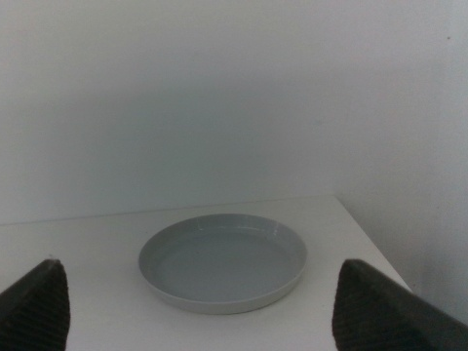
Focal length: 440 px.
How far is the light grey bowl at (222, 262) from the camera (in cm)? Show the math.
Actual span ≈ 18.1 cm
Edges: (138, 263), (304, 263)
Span in pixels = 304 - 138 = 166 px
Distance from the camera = focal length × actual span / span in pixels = 440 × 18.1 / 166 = 48.0 cm
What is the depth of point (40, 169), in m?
0.638
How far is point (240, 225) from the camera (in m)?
0.564
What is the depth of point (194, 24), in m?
0.564
